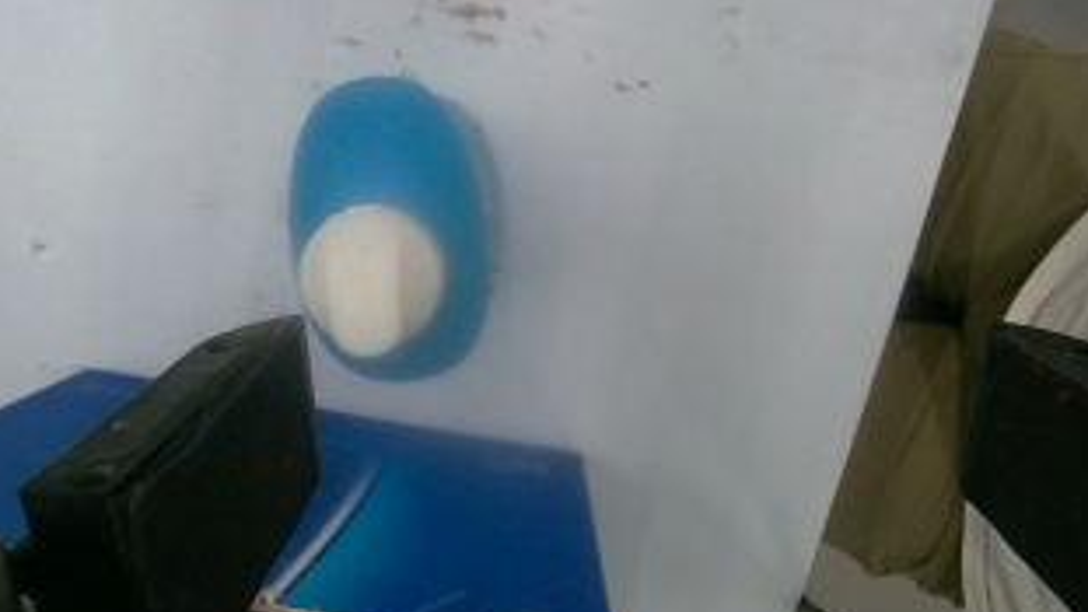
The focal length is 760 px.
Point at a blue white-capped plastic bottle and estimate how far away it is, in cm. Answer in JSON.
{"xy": [390, 218], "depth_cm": 17.6}
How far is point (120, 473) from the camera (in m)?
0.062
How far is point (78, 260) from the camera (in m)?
0.359
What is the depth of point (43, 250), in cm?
35.8
